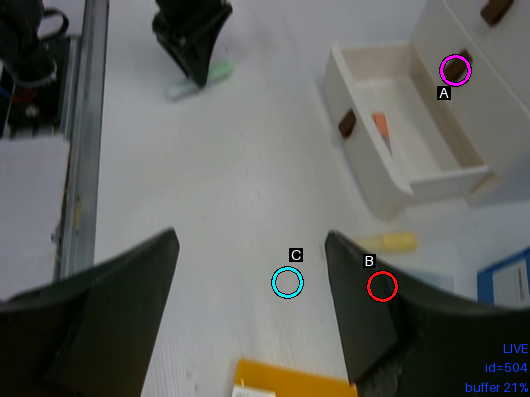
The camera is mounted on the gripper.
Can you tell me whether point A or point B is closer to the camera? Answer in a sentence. Point A and point B differ in depth, and the closer of them is point B.
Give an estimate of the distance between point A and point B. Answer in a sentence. The actual distance between point A and point B is close to 0.41 m.
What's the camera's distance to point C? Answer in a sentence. From the viewpoint of this photo, point C is 0.38 m away.
